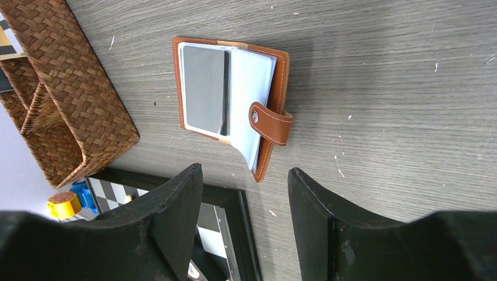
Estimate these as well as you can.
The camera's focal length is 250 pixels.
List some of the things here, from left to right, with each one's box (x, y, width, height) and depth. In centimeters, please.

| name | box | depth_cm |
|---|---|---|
| brown woven basket | [0, 0, 139, 189] | 31.0 |
| yellow and blue toy | [47, 180, 51, 40] | 46.6 |
| brown leather wallet | [172, 37, 120, 146] | 17.5 |

